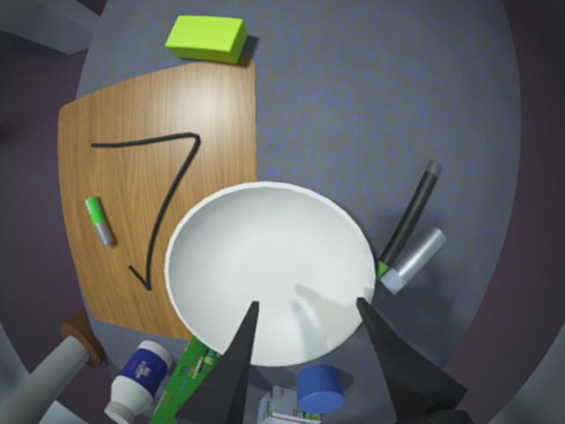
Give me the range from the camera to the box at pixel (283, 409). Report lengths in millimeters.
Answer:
200
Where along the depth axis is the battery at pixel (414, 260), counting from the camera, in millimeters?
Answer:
176
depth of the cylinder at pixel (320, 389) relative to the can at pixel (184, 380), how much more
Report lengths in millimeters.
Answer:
46
